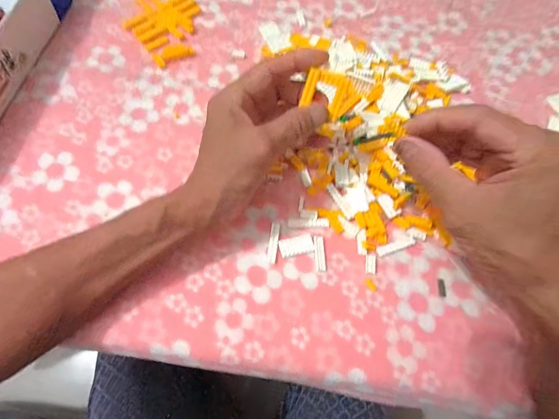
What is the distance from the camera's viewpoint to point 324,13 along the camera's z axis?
0.45 meters

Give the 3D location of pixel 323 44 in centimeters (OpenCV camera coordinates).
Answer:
(5.3, -20.4, 40.4)

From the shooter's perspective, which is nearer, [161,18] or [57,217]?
[57,217]

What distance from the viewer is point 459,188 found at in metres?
0.22

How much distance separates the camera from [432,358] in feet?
0.93

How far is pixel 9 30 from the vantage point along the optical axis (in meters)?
0.31

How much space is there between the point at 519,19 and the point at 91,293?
0.63 metres

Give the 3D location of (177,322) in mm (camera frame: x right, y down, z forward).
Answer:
(-86, 95, 264)

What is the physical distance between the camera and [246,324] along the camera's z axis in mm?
270

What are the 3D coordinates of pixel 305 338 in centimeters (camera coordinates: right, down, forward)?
(2.1, 10.8, 27.4)

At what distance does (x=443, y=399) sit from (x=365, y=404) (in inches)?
8.66

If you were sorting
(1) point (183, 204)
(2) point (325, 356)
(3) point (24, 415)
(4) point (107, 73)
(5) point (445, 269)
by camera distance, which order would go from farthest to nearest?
(3) point (24, 415)
(4) point (107, 73)
(5) point (445, 269)
(2) point (325, 356)
(1) point (183, 204)

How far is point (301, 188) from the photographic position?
331 mm

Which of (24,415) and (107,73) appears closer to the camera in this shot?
(107,73)

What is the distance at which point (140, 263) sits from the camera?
0.774 feet

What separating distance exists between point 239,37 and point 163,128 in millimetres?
166

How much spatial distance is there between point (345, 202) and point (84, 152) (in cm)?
27.2

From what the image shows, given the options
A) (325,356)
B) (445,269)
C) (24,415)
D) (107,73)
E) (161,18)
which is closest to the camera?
(325,356)

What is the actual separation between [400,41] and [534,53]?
18.1 centimetres

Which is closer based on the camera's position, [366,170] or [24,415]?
[366,170]

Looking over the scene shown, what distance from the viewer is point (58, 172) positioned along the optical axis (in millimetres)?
306

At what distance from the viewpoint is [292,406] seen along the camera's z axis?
494 millimetres

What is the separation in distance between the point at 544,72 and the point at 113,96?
544 mm
